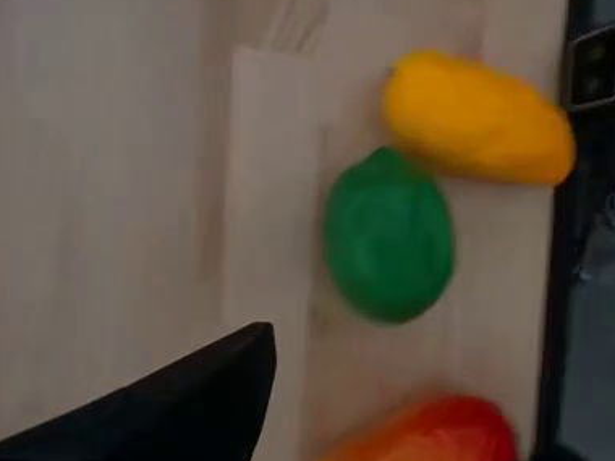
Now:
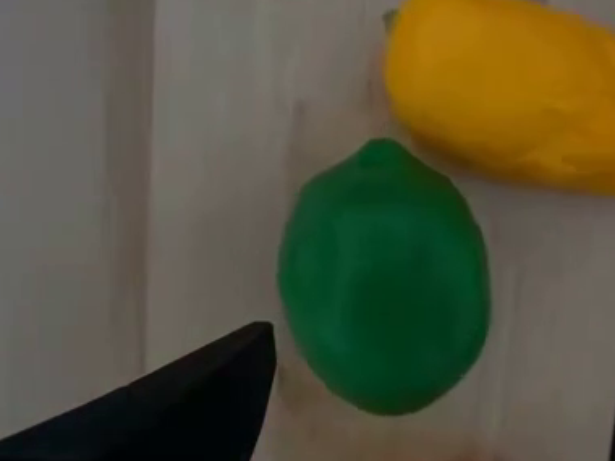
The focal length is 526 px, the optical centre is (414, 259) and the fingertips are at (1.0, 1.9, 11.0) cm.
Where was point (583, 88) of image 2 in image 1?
[508, 115]
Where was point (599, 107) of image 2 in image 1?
[518, 126]
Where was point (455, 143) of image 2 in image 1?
[432, 148]
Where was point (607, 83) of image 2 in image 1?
[522, 112]
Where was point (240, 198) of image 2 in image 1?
[286, 187]
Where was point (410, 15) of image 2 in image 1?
[400, 73]
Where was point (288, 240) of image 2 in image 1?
[330, 208]
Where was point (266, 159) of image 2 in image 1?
[302, 162]
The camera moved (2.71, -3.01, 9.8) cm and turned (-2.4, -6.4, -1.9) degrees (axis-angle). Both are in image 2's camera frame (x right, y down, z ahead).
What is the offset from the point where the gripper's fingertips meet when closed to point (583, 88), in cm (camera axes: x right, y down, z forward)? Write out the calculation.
In image 1: (508, 115)
Lens distortion: small
Without the rotation = (508, 115) rotated by (2.4, 6.4, 1.9) degrees = (577, 91)
Parallax in x = 577 - 583 = -6 px, too small to triangulate
Depth by eye ≈ 16.0 cm
Right of the camera = (x - centre x) × depth / focal length = (583 - 414) × 16.0 / 526 = 5.1 cm
Down from the camera = (y - centre y) × depth / focal length = (88 - 259) × 16.0 / 526 = -5.2 cm
From the fingertips = (right, down, depth) - fingertips = (5.1, -5.2, 16.0) - (1.0, 1.9, 11.0) = (4.1, -7.1, 5.0) cm
Between the fingers? no
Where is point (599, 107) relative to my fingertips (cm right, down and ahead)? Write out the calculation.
In image 1: (518, 126)
Lens distortion: small, but the parallax is too slight for a reliable depth
Depth by eye ≈ 16.3 cm
Right of the camera = (x - centre x) × depth / focal length = (599 - 414) × 16.3 / 526 = 5.7 cm
Down from the camera = (y - centre y) × depth / focal length = (107 - 259) × 16.3 / 526 = -4.7 cm
From the fingertips = (right, down, depth) - fingertips = (5.7, -4.7, 16.3) - (1.0, 1.9, 11.0) = (4.7, -6.6, 5.3) cm
Between the fingers? no
